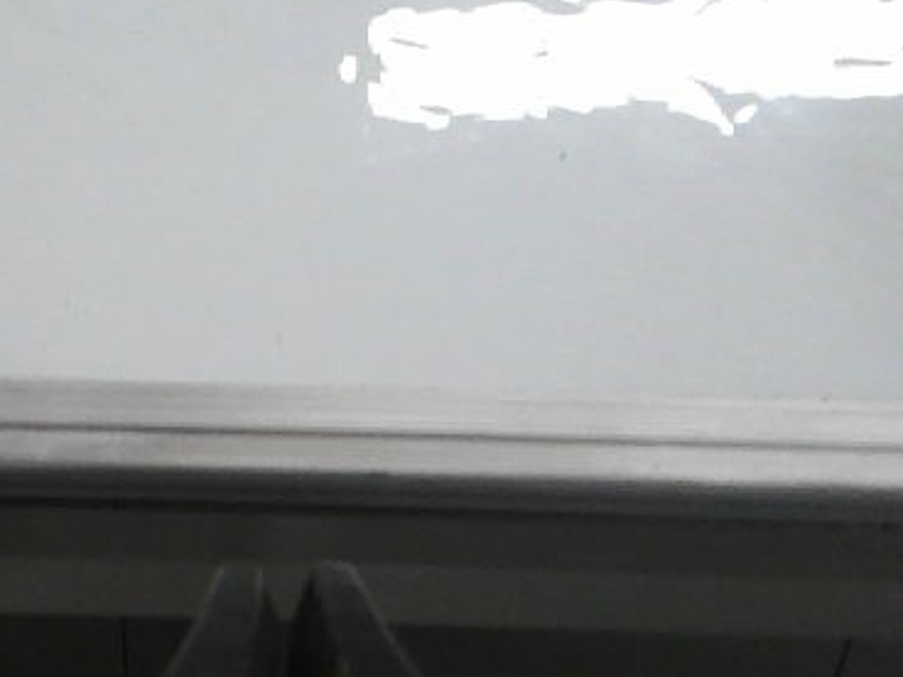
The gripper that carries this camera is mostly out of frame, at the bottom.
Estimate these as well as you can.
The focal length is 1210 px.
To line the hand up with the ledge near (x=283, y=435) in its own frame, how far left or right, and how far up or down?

0.2 centimeters to the right, then 3.9 centimeters down

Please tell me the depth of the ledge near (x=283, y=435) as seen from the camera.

24.7 centimeters

